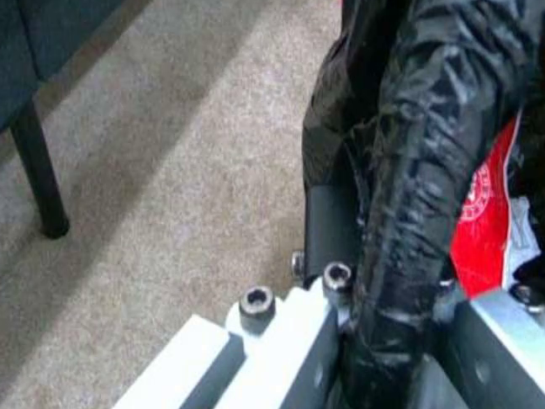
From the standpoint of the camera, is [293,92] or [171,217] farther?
[293,92]

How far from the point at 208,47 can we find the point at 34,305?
39.4 cm

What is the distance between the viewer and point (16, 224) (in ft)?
1.699

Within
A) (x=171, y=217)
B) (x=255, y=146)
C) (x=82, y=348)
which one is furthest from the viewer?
(x=255, y=146)

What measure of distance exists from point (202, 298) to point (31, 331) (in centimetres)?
17.6

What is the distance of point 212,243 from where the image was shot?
0.556 metres

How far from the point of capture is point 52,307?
485mm

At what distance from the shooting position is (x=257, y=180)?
2.015 ft

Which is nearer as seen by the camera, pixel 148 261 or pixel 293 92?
pixel 148 261

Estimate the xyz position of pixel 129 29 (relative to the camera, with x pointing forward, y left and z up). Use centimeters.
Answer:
(69.2, 23.2, 21.6)

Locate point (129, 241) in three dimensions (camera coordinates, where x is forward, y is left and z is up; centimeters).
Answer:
(53.4, 17.4, -3.3)

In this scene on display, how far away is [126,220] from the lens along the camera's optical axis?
0.546 metres

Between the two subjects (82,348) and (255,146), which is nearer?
(82,348)

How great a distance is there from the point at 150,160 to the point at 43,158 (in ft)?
0.536

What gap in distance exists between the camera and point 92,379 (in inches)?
18.16

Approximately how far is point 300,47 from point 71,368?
1.747 ft

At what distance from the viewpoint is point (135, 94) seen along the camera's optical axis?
2.088ft

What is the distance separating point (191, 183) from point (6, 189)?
214mm

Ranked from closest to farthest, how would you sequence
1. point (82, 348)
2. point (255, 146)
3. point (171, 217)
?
point (82, 348) → point (171, 217) → point (255, 146)

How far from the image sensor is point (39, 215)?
1.626 ft

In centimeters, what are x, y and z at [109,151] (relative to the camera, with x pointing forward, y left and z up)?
(58.6, 21.8, 5.5)

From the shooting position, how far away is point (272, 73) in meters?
0.719

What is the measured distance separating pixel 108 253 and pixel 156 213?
0.225ft
